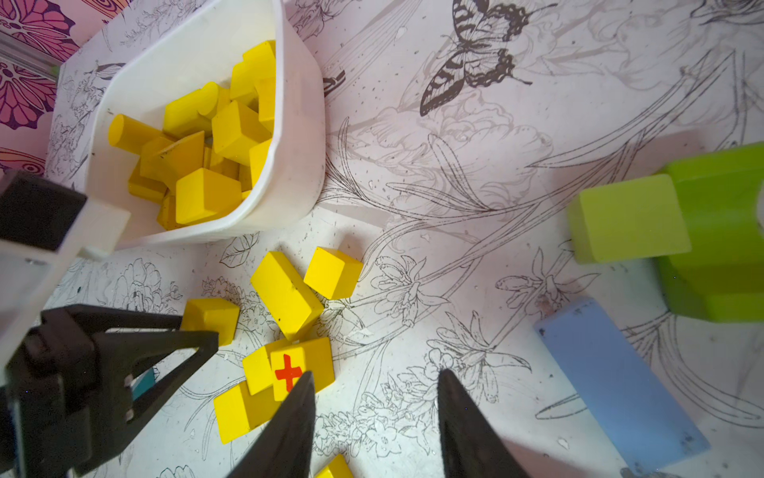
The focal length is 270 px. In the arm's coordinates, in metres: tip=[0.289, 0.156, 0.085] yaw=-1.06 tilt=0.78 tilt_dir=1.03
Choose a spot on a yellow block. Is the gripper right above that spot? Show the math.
Yellow block: pixel (293, 304)
Going straight down, the gripper lands at: (432, 347)
Error right in the image ~ -0.097 m
Error up in the image ~ 0.022 m
Image right, in the arm's axes = (cos(yaw), sin(yaw)) = (cos(-1.06), sin(-1.06)) = (0.489, -0.872)
Image up, in the arm's axes = (-sin(yaw), cos(yaw)) = (0.872, 0.489)
Move = error right * image right + error up * image up = -0.097 * (0.489, -0.872) + 0.022 * (0.872, 0.489) = (-0.028, 0.095) m
Target = tip + move = (0.289, 0.156) + (-0.028, 0.095) = (0.261, 0.251) m
Distance to move = sqrt((-0.028)**2 + 0.095**2) = 0.099 m
Lined up (within 0.02 m)? 0.099 >= 0.02, so no
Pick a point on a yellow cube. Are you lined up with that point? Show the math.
Yellow cube: pixel (242, 410)
Going straight down, the gripper lands at: (432, 347)
Error right in the image ~ -0.123 m
Error up in the image ~ -0.043 m
Image right, in the arm's axes = (cos(yaw), sin(yaw)) = (cos(-1.06), sin(-1.06)) = (0.489, -0.872)
Image up, in the arm's axes = (-sin(yaw), cos(yaw)) = (0.872, 0.489)
Move = error right * image right + error up * image up = -0.123 * (0.489, -0.872) + (-0.043) * (0.872, 0.489) = (-0.098, 0.086) m
Target = tip + move = (0.289, 0.156) + (-0.098, 0.086) = (0.191, 0.242) m
Distance to move = sqrt((-0.098)**2 + 0.086**2) = 0.130 m
Lined up (within 0.02 m)? 0.130 >= 0.02, so no
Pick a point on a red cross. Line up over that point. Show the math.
Red cross: pixel (287, 374)
Going straight down, the gripper lands at: (432, 347)
Error right in the image ~ -0.085 m
Error up in the image ~ -0.017 m
Image right, in the arm's axes = (cos(yaw), sin(yaw)) = (cos(-1.06), sin(-1.06)) = (0.489, -0.872)
Image up, in the arm's axes = (-sin(yaw), cos(yaw)) = (0.872, 0.489)
Move = error right * image right + error up * image up = -0.085 * (0.489, -0.872) + (-0.017) * (0.872, 0.489) = (-0.056, 0.066) m
Target = tip + move = (0.289, 0.156) + (-0.056, 0.066) = (0.233, 0.222) m
Distance to move = sqrt((-0.056)**2 + 0.066**2) = 0.087 m
Lined up already (within 0.02 m)? 0.087 >= 0.02, so no
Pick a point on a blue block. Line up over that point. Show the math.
Blue block: pixel (651, 430)
Going straight down, the gripper lands at: (432, 347)
Error right in the image ~ 0.092 m
Error up in the image ~ -0.020 m
Image right, in the arm's axes = (cos(yaw), sin(yaw)) = (cos(-1.06), sin(-1.06)) = (0.489, -0.872)
Image up, in the arm's axes = (-sin(yaw), cos(yaw)) = (0.872, 0.489)
Move = error right * image right + error up * image up = 0.092 * (0.489, -0.872) + (-0.020) * (0.872, 0.489) = (0.028, -0.090) m
Target = tip + move = (0.289, 0.156) + (0.028, -0.090) = (0.317, 0.066) m
Distance to move = sqrt(0.028**2 + (-0.090)**2) = 0.094 m
Lined up already (within 0.02 m)? 0.094 >= 0.02, so no
